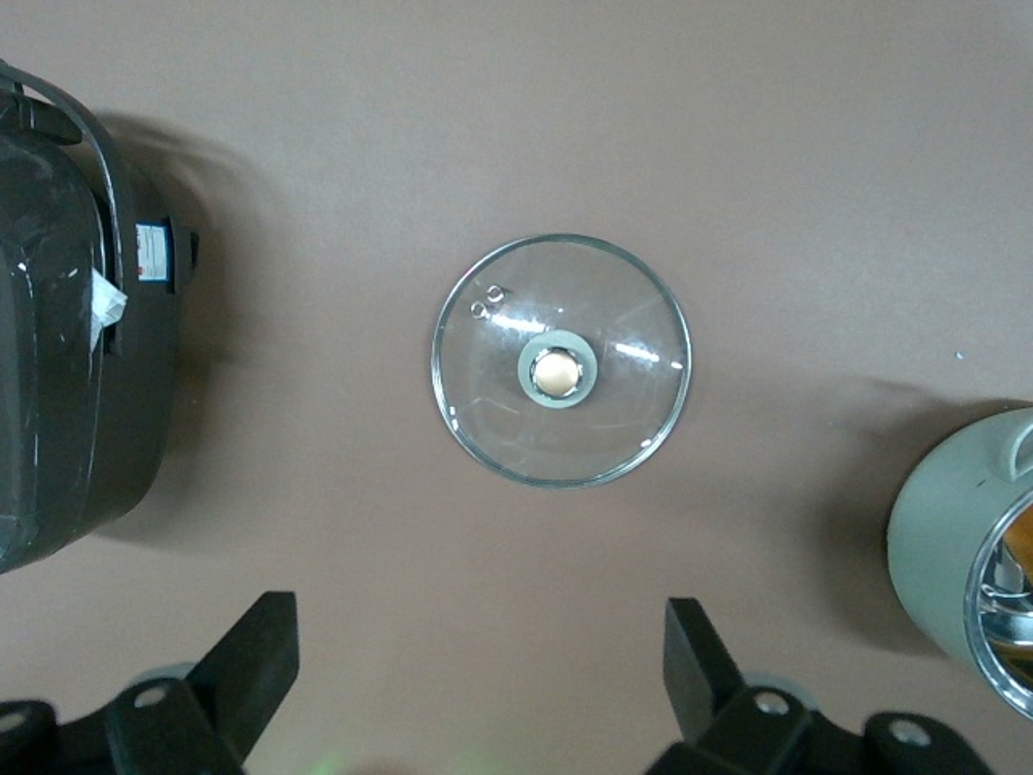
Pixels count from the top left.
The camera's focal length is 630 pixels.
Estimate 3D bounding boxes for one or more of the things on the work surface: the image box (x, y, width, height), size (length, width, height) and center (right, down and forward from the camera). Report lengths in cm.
1. glass pot lid: [433, 234, 258, 255], [23.3, 23.2, 5.6], [4.0, -1.8, 55.9] cm

